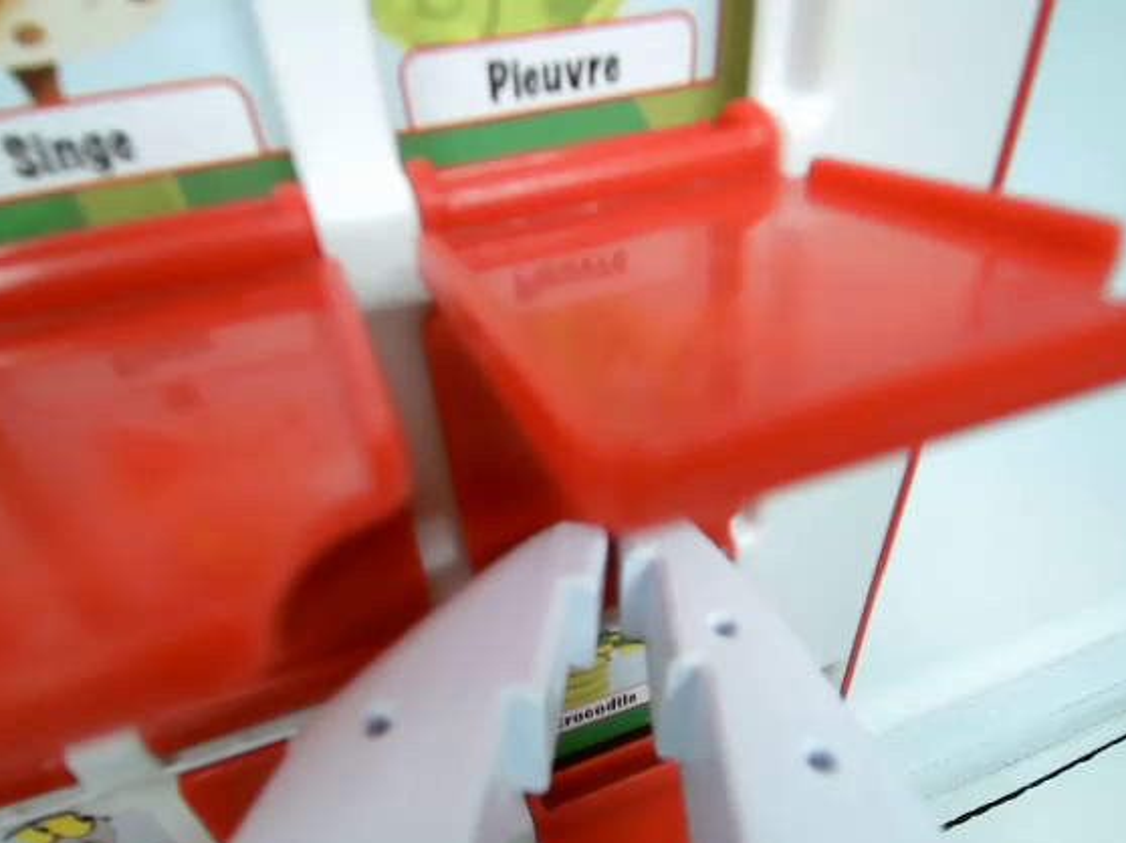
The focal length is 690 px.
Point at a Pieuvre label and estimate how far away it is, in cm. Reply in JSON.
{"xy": [553, 77], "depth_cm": 4.9}
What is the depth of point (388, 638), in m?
0.064
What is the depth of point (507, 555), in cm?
6.0
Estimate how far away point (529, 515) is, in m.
0.063
